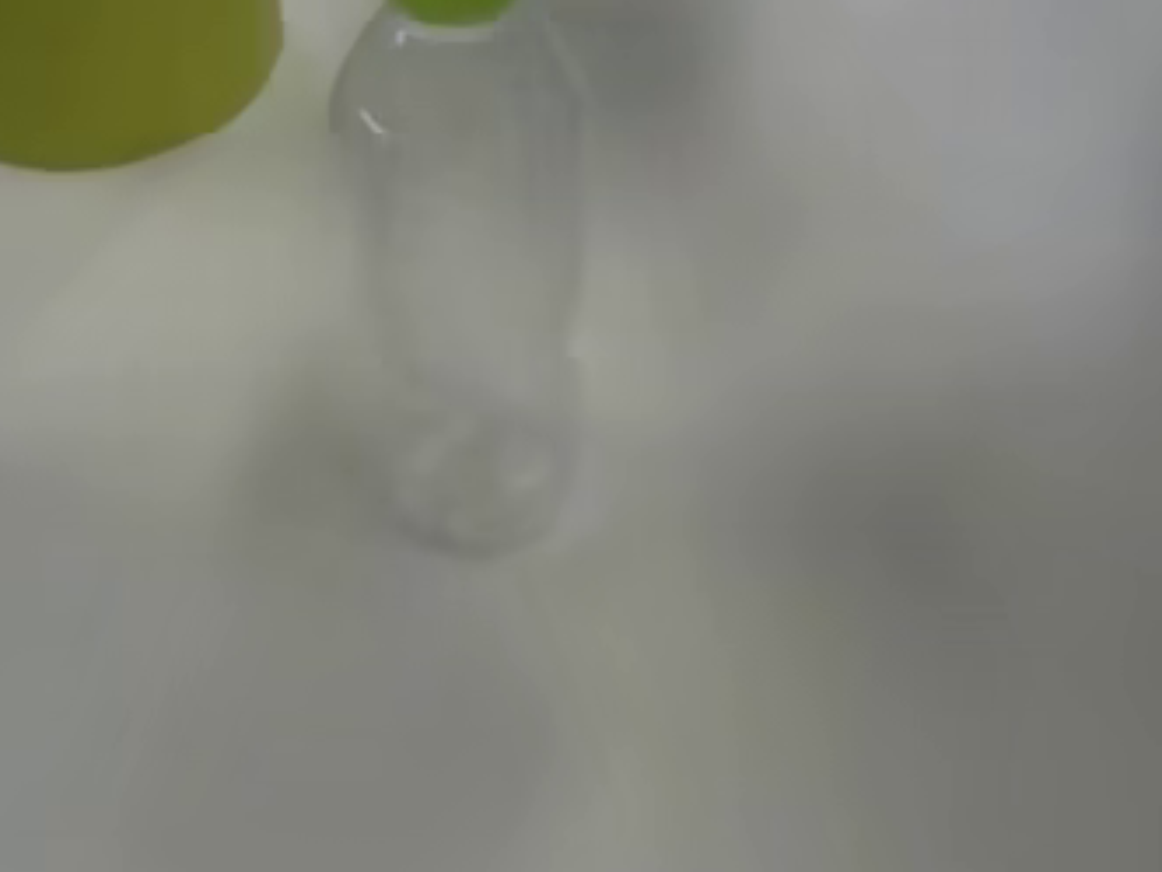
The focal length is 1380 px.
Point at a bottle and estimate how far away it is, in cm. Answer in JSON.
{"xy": [460, 134], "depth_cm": 32.2}
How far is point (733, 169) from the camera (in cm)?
56.7
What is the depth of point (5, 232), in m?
0.527
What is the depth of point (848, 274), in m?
0.537
